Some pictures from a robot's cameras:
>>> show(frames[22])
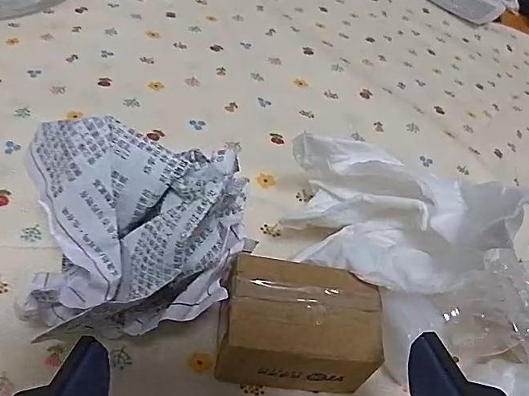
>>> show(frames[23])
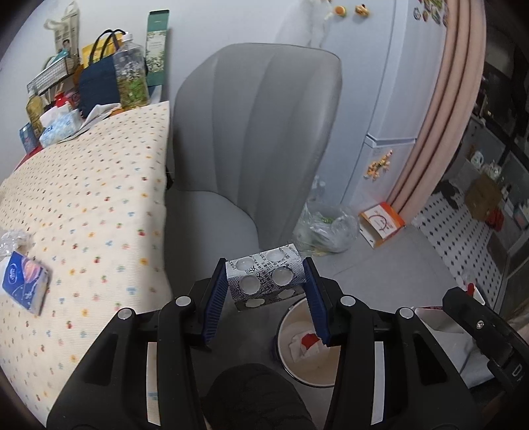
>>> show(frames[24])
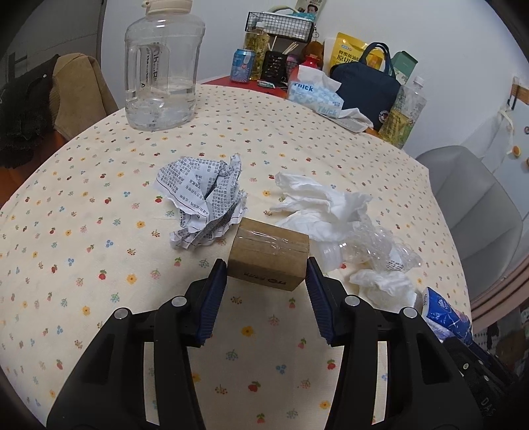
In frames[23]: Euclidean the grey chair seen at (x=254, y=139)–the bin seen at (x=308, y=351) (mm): 664
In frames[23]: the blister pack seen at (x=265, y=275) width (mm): 43
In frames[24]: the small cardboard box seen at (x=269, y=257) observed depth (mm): 114
